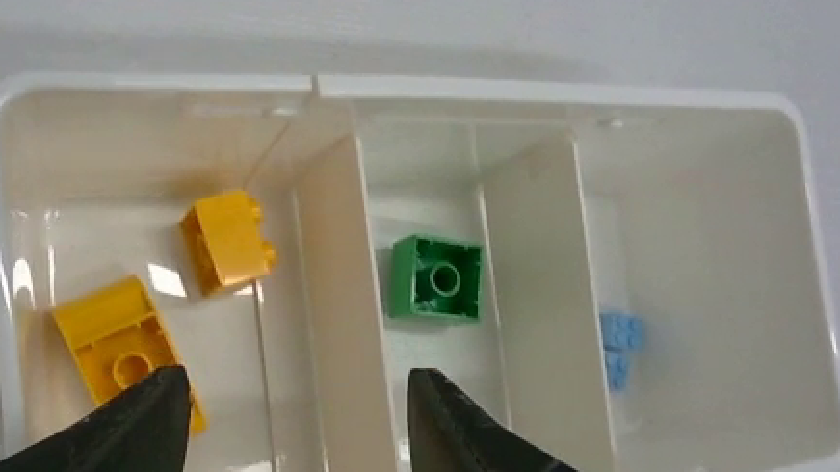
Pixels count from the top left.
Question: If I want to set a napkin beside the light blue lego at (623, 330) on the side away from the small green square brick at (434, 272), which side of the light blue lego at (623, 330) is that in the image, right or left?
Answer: Right.

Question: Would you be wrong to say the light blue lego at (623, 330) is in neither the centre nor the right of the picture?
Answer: Yes.

